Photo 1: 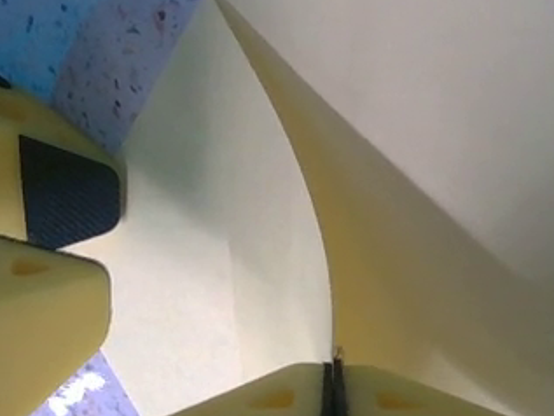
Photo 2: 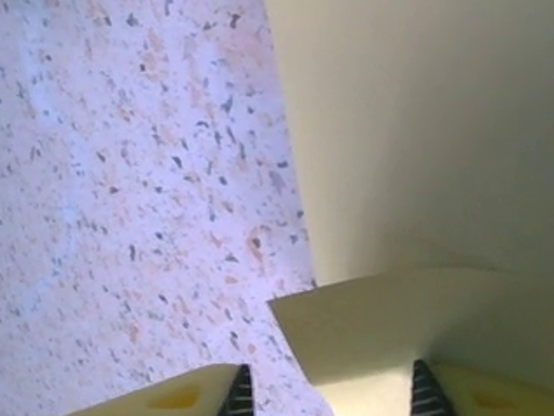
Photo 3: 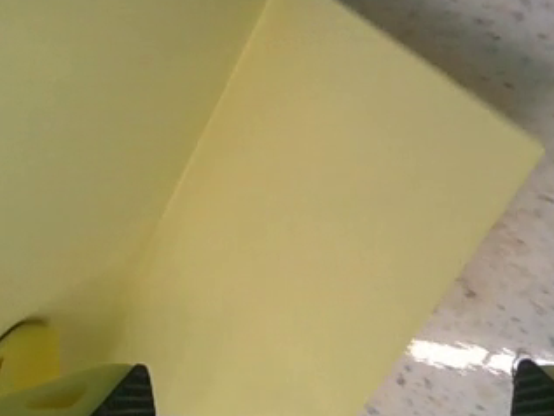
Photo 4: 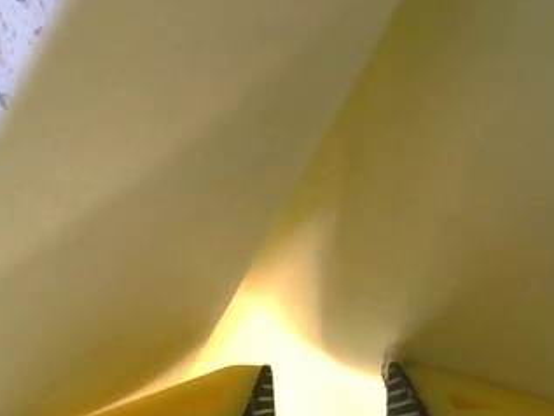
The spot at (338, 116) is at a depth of 3.2 inches.
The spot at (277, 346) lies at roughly 4.3 inches from the camera.
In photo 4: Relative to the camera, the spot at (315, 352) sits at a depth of 4.1 inches.
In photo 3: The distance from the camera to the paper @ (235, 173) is 8.2 inches.
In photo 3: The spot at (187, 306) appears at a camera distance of 8.9 inches.
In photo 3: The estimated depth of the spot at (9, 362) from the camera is 8.3 inches.
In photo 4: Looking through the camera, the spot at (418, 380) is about 3.3 inches away.
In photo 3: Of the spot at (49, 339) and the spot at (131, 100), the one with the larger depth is the spot at (49, 339).
